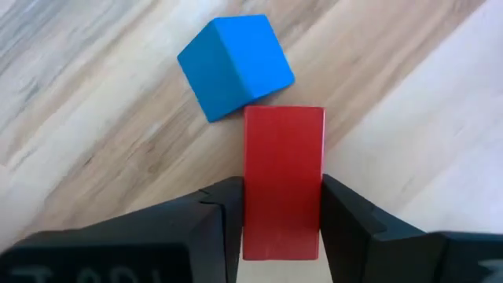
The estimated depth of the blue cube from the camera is 9 centimeters.
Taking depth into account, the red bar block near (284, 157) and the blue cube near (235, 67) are 4 centimeters apart.
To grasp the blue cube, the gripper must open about 4 centimeters.
